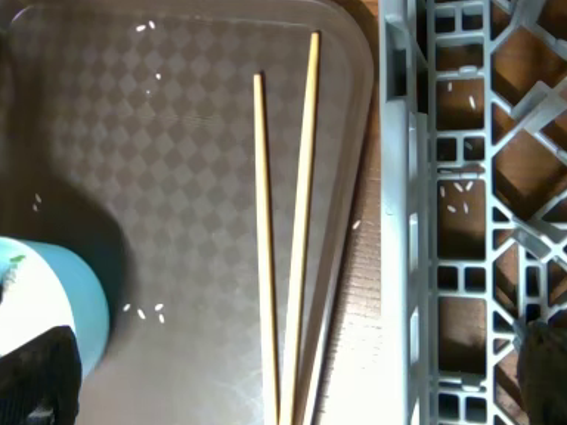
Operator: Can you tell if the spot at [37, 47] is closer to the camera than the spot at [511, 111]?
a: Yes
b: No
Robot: b
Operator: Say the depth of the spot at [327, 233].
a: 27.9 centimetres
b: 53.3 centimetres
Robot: a
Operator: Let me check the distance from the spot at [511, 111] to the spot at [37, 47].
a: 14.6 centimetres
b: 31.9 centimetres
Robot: b
